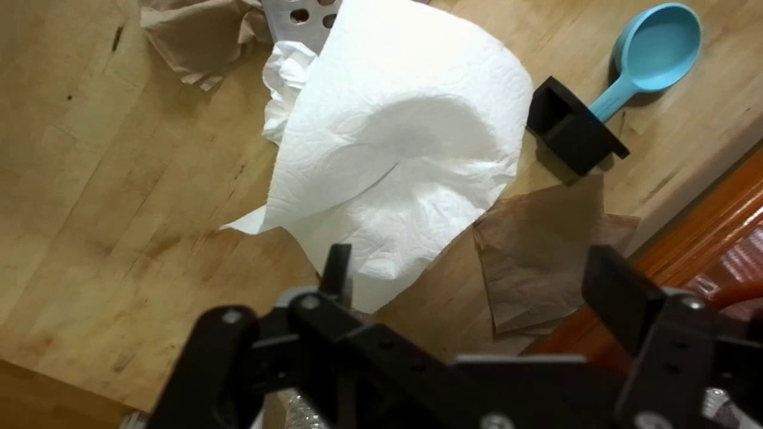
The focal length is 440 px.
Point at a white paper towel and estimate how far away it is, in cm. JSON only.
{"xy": [398, 152], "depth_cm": 31.5}
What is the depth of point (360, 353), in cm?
8.8
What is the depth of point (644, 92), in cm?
42.3
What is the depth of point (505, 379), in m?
0.090
